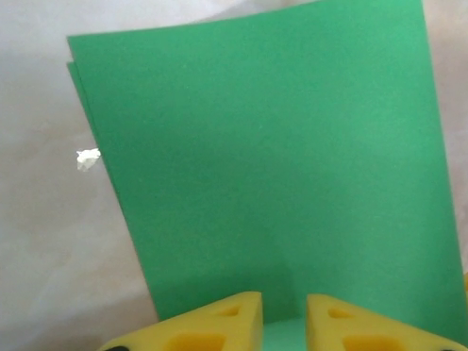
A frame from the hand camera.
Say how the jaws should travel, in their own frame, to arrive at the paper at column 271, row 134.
left: 0.4 centimeters; up: 4.2 centimeters; forward: 1.5 centimeters

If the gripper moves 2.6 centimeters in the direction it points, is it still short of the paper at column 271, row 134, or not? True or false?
false

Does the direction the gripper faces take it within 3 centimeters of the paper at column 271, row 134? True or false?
false

